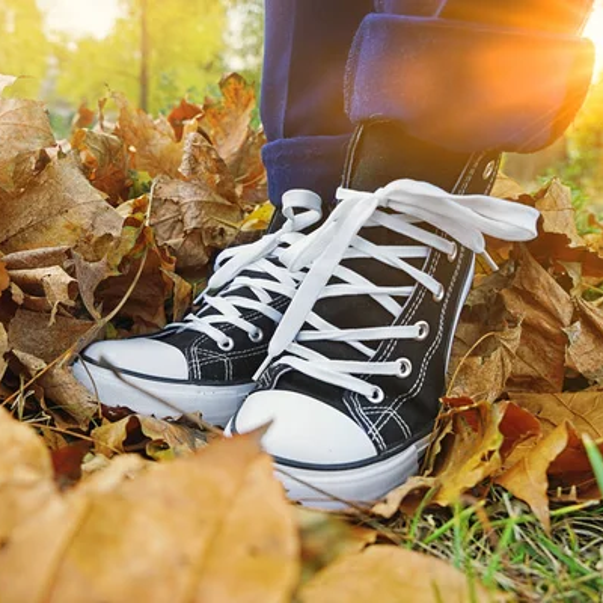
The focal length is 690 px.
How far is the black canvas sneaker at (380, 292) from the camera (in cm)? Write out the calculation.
Opposite edges: (477, 152), (298, 502)
Real size across the view: about 21.0 cm
Size in pixels = sqrt((477 - 298)^2 + (502 - 152)^2) = 393 px
Depth = focal length * real size / size in pixels = 690 * 21.0 / 393 = 36.9 cm
